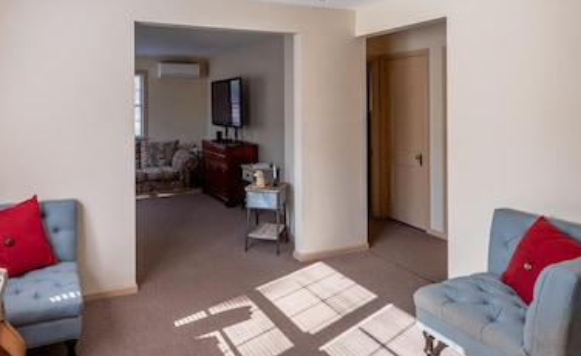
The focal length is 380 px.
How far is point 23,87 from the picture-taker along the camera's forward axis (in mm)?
2395

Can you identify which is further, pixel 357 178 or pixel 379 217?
pixel 379 217

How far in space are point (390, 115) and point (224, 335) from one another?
371 centimetres

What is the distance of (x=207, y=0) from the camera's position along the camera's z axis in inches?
120

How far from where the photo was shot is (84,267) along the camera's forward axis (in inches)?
111

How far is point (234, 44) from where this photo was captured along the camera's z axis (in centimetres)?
586

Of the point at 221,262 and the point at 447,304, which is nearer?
the point at 447,304

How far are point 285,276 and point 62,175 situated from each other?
2070mm

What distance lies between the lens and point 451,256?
3358 mm

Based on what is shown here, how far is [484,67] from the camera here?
115 inches

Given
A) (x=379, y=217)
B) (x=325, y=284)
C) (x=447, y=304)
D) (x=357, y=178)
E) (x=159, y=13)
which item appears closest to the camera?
(x=447, y=304)

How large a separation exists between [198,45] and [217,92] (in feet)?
3.15

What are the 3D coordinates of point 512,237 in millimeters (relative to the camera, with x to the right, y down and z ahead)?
(1343, 343, 2762)

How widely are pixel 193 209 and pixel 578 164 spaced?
4411 millimetres

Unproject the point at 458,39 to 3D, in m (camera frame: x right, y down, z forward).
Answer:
(1.22, -1.06, 3.02)

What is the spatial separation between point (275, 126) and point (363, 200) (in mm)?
1898

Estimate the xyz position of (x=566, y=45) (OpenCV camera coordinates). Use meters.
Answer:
(1.60, -0.81, 2.52)

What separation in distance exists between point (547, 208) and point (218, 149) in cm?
440

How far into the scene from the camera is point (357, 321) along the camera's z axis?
293 centimetres

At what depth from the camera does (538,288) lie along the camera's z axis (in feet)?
6.64

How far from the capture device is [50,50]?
244cm

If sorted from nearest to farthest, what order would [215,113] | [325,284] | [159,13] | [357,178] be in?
1. [159,13]
2. [325,284]
3. [357,178]
4. [215,113]

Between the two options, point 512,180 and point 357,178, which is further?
point 357,178
